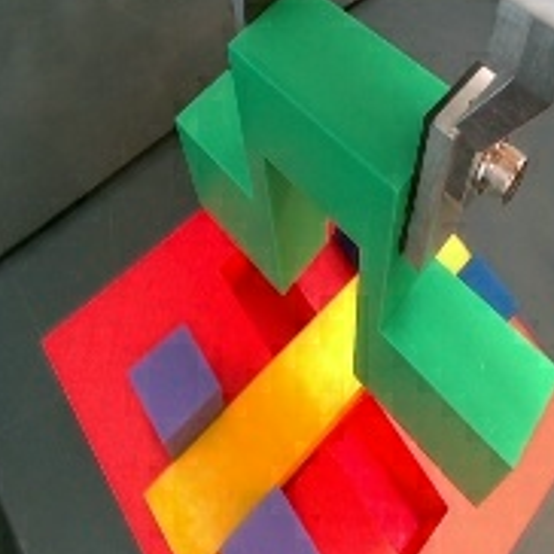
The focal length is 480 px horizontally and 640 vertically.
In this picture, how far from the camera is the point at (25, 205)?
Its depth is about 35 cm.
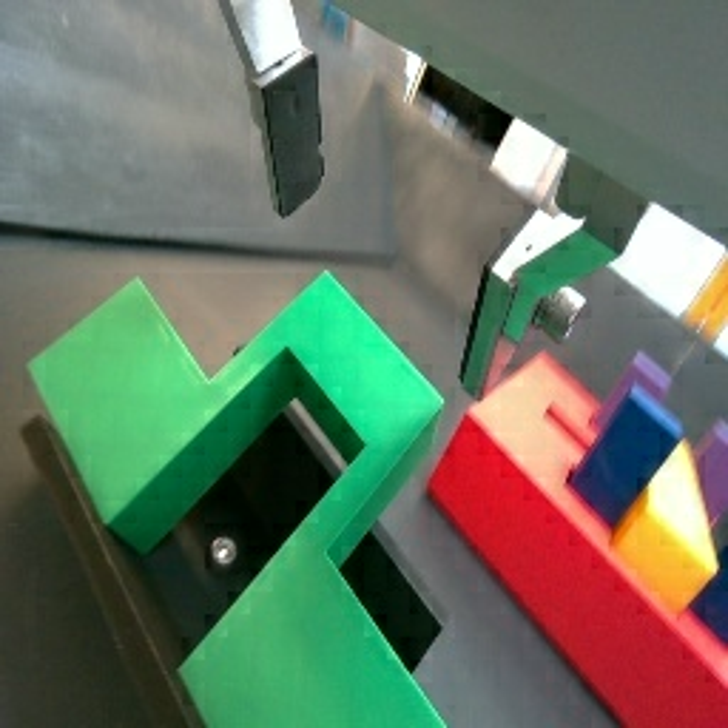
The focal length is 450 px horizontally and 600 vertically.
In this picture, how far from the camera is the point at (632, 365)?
Its depth is about 37 cm.
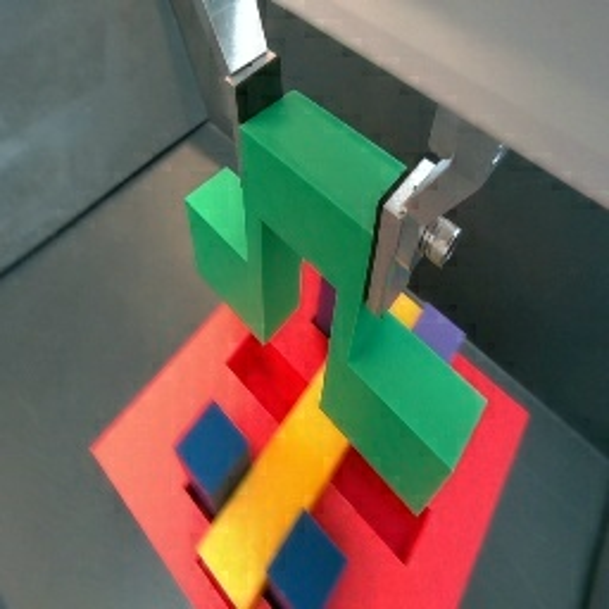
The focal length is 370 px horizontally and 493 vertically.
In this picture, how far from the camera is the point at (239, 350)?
Its depth is about 30 cm.
